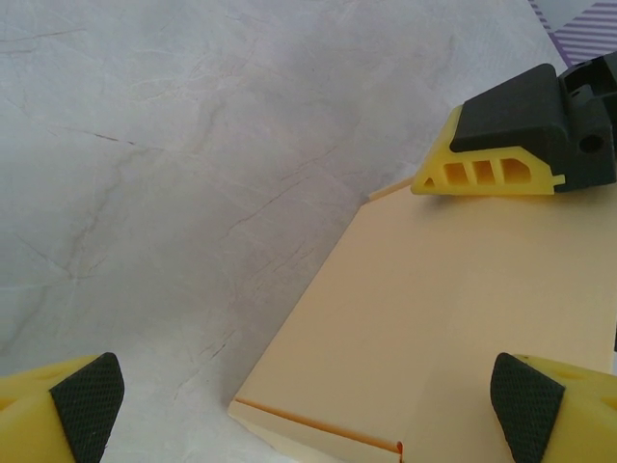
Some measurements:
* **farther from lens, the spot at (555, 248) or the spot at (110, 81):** the spot at (110, 81)
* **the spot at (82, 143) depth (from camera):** 17.5 cm
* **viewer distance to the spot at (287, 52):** 25.9 cm
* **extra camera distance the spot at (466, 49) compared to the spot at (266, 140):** 16.0 cm
